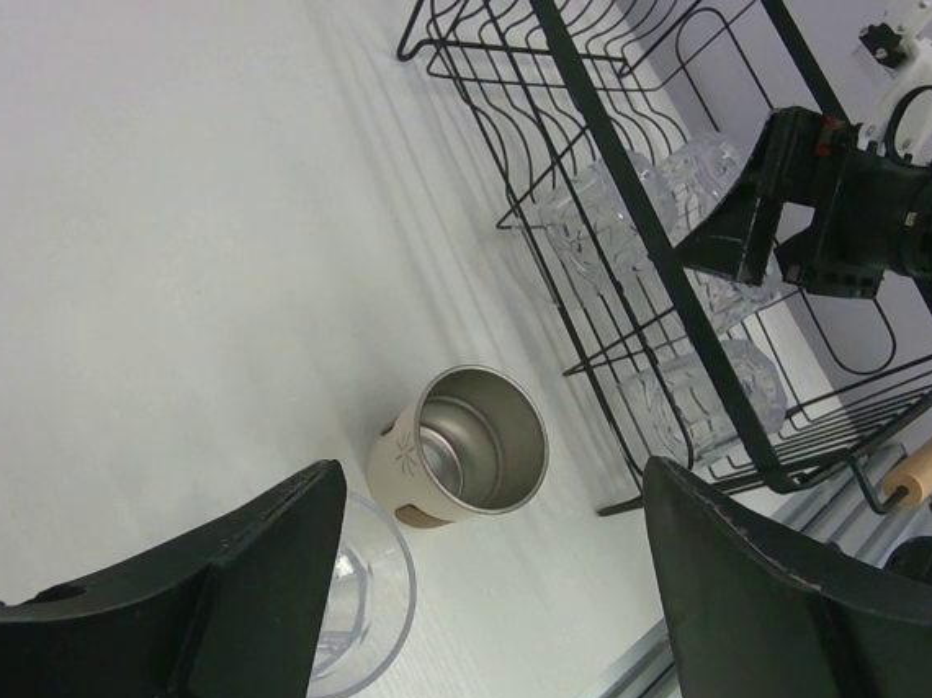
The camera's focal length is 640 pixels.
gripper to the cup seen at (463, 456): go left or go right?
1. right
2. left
2
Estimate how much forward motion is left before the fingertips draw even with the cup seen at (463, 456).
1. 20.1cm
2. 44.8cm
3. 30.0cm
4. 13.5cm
4
